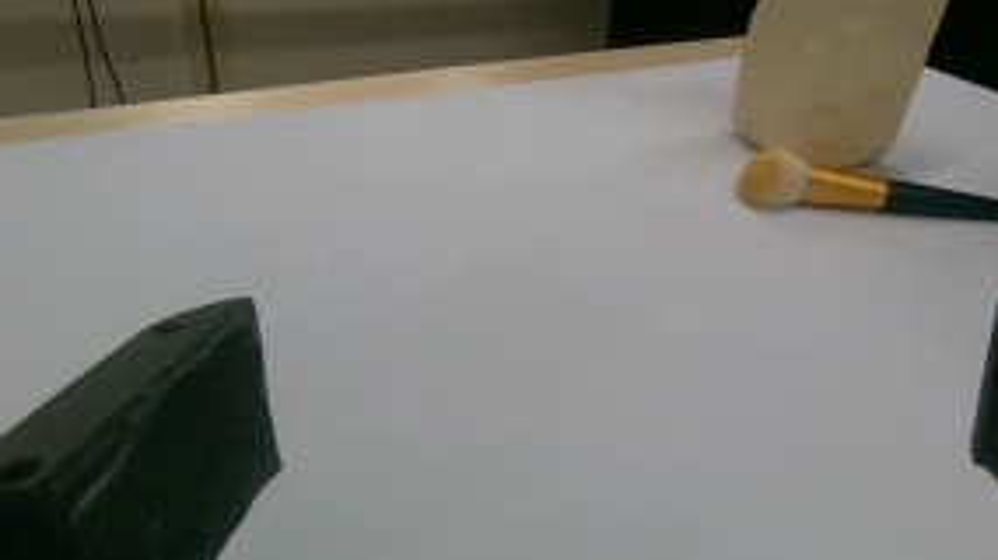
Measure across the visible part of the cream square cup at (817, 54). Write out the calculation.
True size ~ 9.6 cm
Endpoints: (746, 36), (916, 79)
Size in the image = sqrt((916 - 746)**2 + (79 - 36)**2) = 175 px
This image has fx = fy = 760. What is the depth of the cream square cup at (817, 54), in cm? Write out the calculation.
Depth = focal length * true size / size in the image = 760 * 9.6 / 175 = 41.7 cm
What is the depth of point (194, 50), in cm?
140.1
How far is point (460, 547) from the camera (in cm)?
20.3
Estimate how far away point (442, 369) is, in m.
0.264
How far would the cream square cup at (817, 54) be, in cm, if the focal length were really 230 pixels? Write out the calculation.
Depth = focal length * true size / size in the image = 230 * 9.6 / 175 = 12.6 cm
